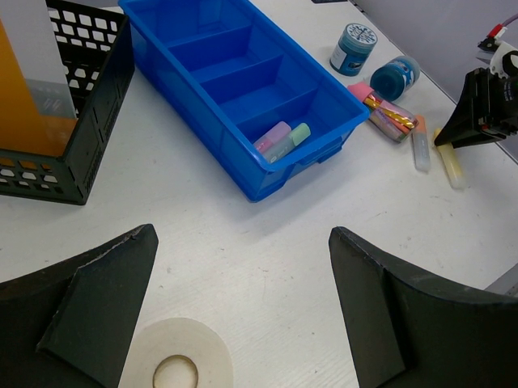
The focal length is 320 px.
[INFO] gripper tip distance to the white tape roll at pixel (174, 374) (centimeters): 22.8
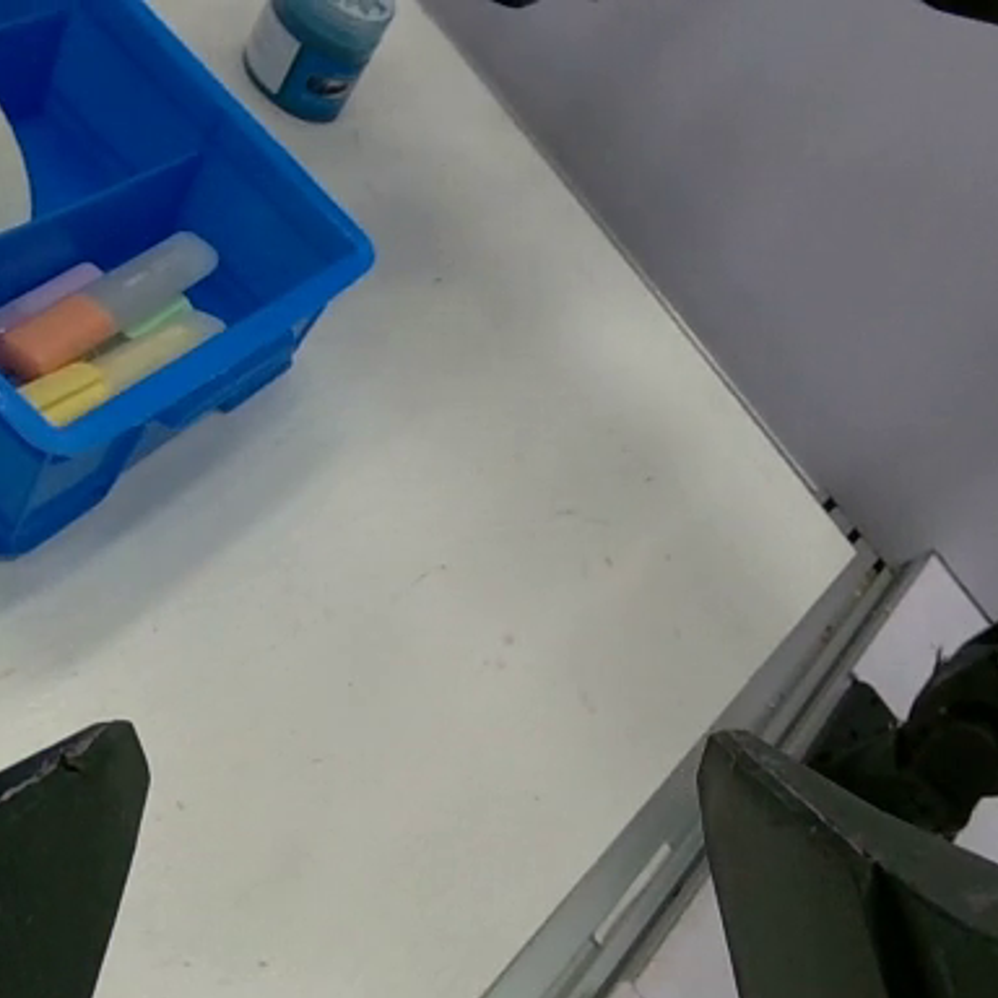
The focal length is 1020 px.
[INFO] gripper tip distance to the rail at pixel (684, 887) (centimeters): 38.2
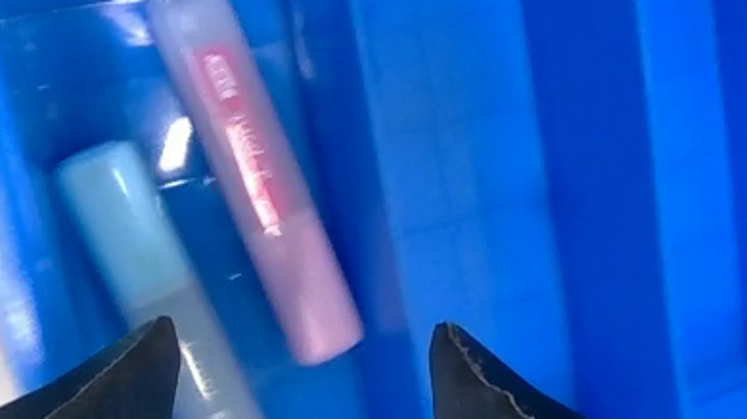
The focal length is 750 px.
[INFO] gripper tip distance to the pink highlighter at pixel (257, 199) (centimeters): 7.5
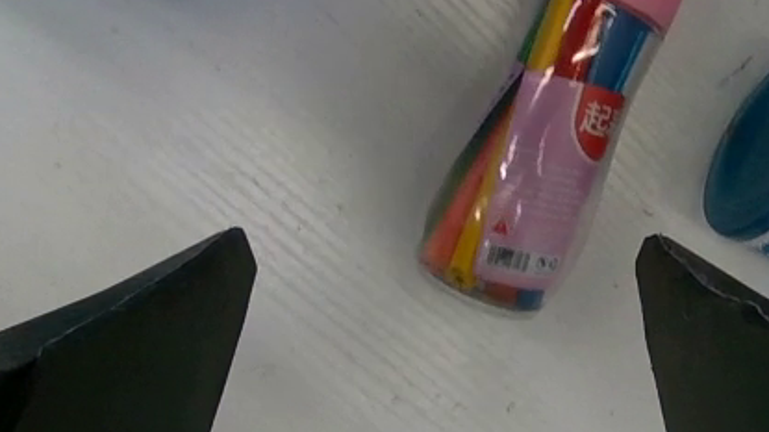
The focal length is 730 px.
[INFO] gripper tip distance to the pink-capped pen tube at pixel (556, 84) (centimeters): 7.2
